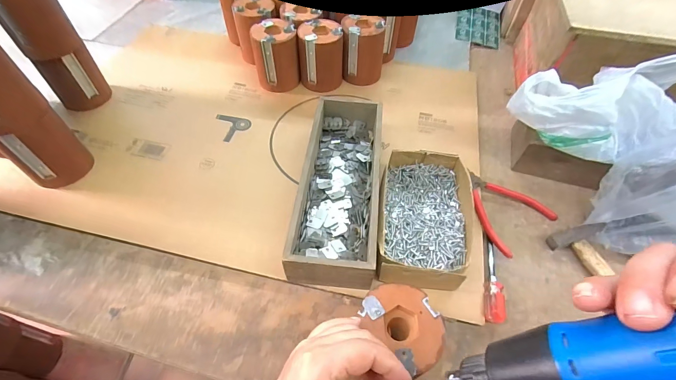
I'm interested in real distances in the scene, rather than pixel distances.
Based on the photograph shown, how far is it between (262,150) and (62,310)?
0.321 meters

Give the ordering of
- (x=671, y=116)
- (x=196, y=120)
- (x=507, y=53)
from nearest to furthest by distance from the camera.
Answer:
(x=671, y=116), (x=196, y=120), (x=507, y=53)

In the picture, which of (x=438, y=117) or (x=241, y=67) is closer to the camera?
(x=438, y=117)

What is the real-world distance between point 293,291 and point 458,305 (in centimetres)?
19.9

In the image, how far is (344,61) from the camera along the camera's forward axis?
60.2 cm

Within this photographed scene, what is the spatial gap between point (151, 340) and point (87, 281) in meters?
0.122

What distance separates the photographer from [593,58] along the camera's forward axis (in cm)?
46.4

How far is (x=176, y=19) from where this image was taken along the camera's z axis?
764 mm

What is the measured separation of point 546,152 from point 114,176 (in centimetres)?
64.1

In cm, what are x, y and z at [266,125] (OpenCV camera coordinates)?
(-12.2, -11.1, 56.0)

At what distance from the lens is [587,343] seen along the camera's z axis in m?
0.132

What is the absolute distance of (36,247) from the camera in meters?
0.424

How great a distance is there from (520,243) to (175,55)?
2.321 ft

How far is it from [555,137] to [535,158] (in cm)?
5.3

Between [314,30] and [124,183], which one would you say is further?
[314,30]

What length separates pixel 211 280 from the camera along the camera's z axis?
1.339 feet

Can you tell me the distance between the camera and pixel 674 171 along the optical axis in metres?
0.362

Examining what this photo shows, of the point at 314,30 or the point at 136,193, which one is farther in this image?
the point at 314,30

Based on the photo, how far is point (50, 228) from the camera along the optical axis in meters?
0.440

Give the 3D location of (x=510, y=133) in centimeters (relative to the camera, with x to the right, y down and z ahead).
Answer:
(30.3, -9.9, 57.7)

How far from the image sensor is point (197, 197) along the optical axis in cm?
47.4

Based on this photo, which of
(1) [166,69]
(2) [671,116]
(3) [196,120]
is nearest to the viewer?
(2) [671,116]

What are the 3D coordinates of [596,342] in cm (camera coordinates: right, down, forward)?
(10.3, 6.1, 13.0)
